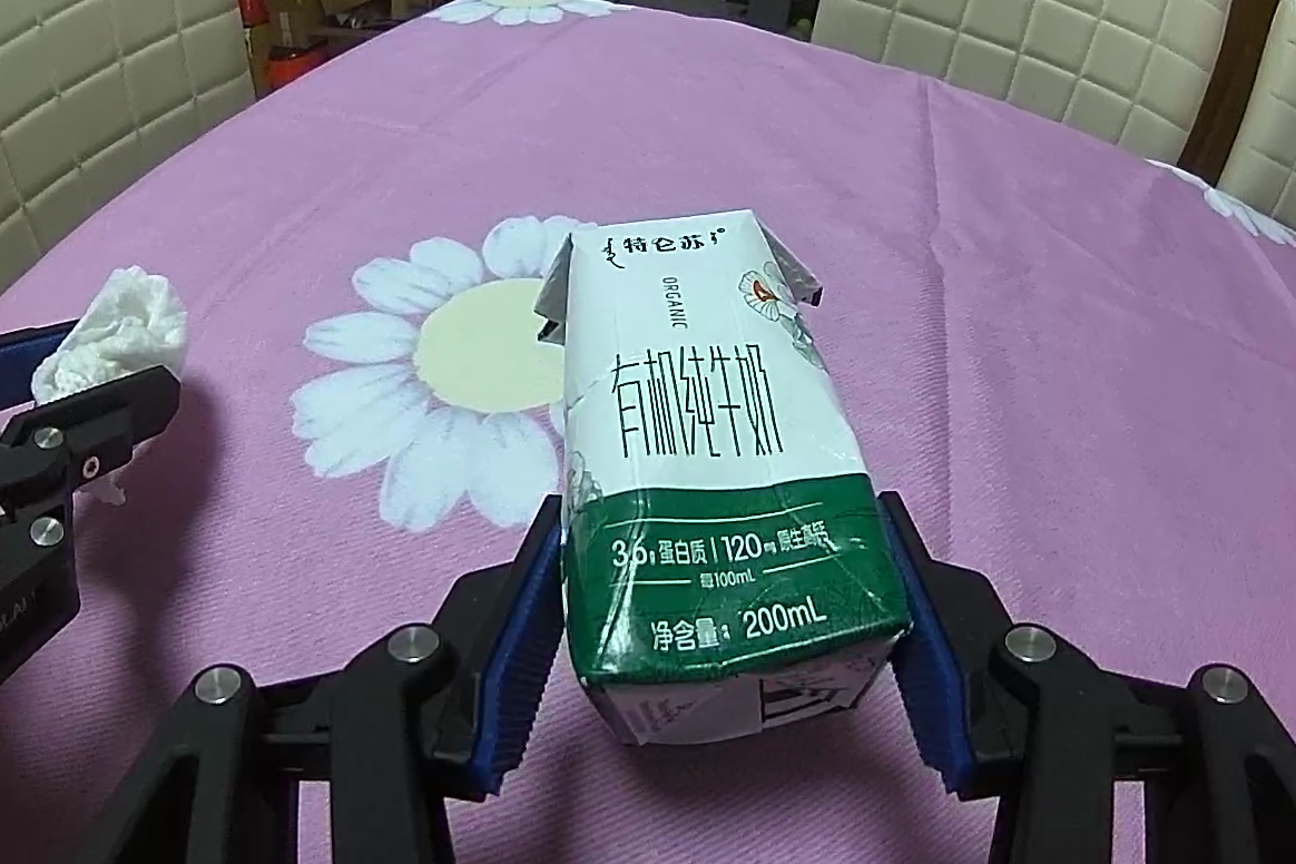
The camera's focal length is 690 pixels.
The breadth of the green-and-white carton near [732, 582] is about 4.6 centimeters.
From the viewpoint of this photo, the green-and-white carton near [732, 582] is 9.0 centimeters away.
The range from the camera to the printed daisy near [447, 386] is 19.1 centimeters.
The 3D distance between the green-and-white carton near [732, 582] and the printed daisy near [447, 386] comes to 13.2 centimeters.
